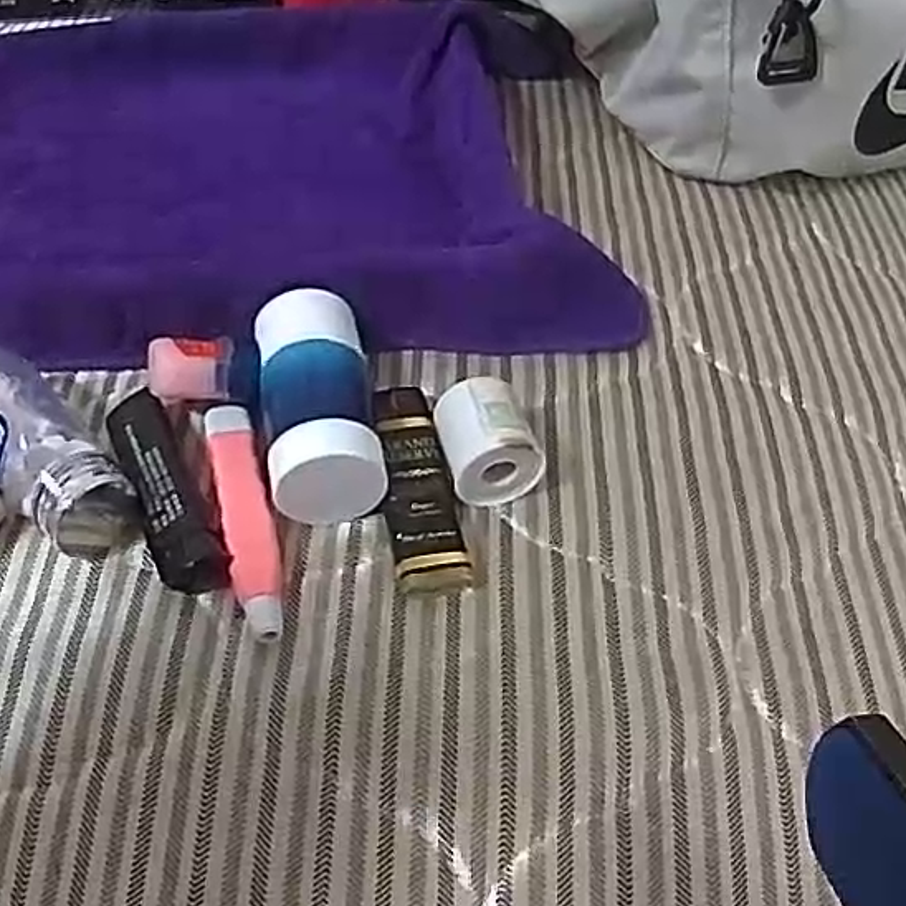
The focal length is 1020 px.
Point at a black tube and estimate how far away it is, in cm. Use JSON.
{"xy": [171, 516], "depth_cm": 30.7}
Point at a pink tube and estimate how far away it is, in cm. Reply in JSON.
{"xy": [250, 524], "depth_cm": 30.7}
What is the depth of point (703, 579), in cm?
30.7
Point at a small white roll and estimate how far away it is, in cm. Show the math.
Location: (493, 442)
Edges: (470, 378), (509, 503)
Apparent size = sqrt((509 - 470)^2 + (503 - 378)^2) = 131 px
Physical size: about 4.2 cm
Distance from the camera = focal length * physical size / apparent size = 1020 * 4.2 / 131 = 32.7 cm
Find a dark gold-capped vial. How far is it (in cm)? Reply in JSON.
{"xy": [419, 516], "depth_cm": 31.0}
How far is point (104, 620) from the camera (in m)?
0.297
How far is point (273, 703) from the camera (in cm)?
27.8
